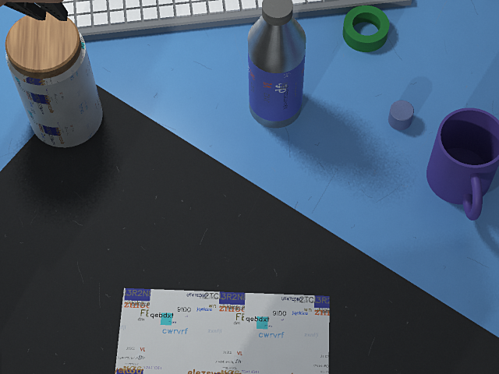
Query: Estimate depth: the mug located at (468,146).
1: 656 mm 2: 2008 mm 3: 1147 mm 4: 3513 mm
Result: 3
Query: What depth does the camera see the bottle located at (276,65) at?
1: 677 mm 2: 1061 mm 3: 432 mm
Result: 2
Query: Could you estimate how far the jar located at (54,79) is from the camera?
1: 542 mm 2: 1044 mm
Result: 2
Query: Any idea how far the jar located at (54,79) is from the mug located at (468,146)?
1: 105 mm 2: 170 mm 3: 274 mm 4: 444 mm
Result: 4
